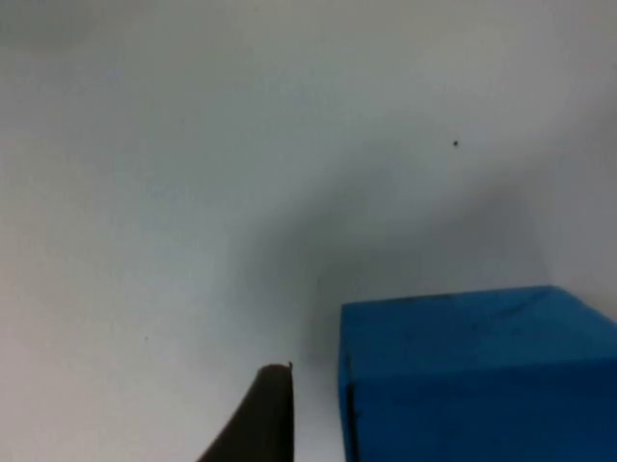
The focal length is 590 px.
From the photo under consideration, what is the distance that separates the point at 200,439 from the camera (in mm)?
148

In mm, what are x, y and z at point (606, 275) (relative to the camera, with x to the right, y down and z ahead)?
(69, 6, 136)

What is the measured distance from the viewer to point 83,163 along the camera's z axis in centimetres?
13.9

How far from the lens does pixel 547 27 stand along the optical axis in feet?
0.422

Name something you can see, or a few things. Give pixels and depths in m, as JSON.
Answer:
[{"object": "blue cube", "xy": [471, 376], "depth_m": 0.093}]

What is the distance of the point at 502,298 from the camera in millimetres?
130

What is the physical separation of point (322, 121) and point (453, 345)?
0.195ft

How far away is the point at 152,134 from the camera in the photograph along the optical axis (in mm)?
137

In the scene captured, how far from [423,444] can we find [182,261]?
0.241ft

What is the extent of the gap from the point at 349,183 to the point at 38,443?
10.3 cm

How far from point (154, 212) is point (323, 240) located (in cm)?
4.1

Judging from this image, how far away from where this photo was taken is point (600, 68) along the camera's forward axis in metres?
0.129

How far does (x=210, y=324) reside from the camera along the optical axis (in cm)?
14.3

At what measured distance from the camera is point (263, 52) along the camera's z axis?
13.3cm

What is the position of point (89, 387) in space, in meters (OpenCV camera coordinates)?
(-0.054, 0.035, 0.148)
